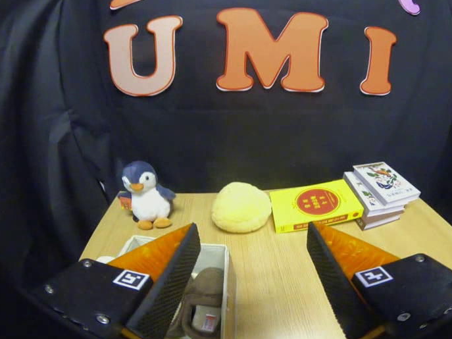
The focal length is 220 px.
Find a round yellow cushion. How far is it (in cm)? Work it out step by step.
Pixel: (243, 203)
Edges: (212, 207), (270, 207)
Size in the image = 270 - 212 = 58 px
True size: about 15.7 cm
Depth = focal length * true size / size in the image = 220 * 15.7 / 58 = 59.6 cm
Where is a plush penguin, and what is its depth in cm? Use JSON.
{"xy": [150, 197], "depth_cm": 54.5}
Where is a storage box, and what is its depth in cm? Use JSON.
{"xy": [214, 256], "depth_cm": 34.5}
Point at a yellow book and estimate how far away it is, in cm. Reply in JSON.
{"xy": [322, 203], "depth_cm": 61.0}
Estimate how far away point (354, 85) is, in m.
0.73
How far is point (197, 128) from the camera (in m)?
0.76
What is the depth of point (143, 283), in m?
0.06
